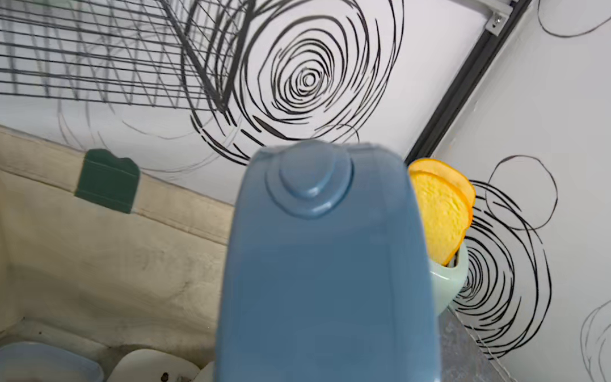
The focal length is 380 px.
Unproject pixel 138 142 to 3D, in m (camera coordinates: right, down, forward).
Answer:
(-0.200, -0.053, 0.480)

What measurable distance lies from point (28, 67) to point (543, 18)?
67.3 cm

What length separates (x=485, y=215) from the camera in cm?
66.8

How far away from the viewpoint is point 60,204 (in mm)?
301

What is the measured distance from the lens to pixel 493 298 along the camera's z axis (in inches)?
25.92

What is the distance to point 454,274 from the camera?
1.528 ft

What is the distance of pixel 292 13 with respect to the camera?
0.470m

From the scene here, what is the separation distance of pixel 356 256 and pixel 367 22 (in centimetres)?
51.8

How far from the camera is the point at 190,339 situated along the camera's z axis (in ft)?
1.259

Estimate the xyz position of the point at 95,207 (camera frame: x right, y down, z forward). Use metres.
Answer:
(-0.159, 0.013, 0.303)

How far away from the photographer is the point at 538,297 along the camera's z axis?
1.958ft

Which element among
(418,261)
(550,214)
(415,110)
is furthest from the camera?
(415,110)

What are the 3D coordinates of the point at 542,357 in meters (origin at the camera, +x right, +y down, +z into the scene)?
(0.396, 0.261, 0.591)

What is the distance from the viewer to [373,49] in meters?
0.560

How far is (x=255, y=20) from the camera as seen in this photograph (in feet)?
1.490

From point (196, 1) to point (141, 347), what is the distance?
345 millimetres

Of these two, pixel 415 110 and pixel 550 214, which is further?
pixel 415 110

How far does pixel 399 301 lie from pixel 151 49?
430mm

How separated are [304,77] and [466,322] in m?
0.522

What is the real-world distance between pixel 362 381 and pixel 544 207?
2.139 feet

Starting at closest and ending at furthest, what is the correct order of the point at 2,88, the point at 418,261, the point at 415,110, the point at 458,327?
the point at 418,261
the point at 2,88
the point at 458,327
the point at 415,110

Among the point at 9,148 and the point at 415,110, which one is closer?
the point at 9,148

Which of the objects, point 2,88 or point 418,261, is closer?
point 418,261
